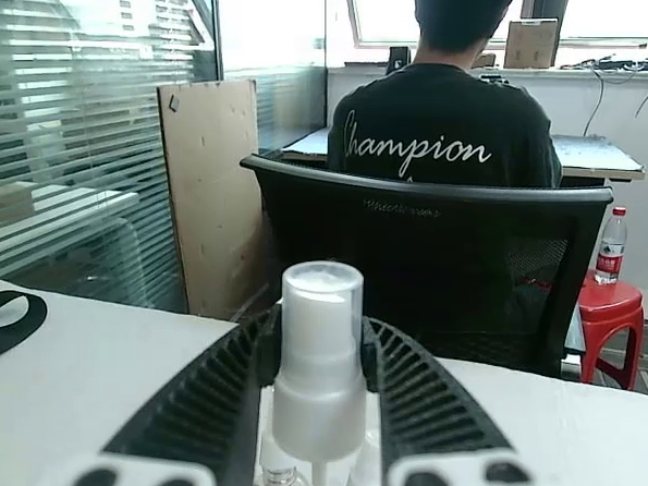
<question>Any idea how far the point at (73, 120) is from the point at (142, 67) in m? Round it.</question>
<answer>Just about 0.21 metres.</answer>
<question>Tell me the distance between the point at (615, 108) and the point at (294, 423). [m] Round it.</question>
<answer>My estimate is 1.96 metres.</answer>
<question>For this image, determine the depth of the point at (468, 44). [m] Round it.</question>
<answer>It's roughly 0.83 metres from the lens.</answer>
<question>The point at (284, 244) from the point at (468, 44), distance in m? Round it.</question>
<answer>Looks like 0.46 metres.</answer>
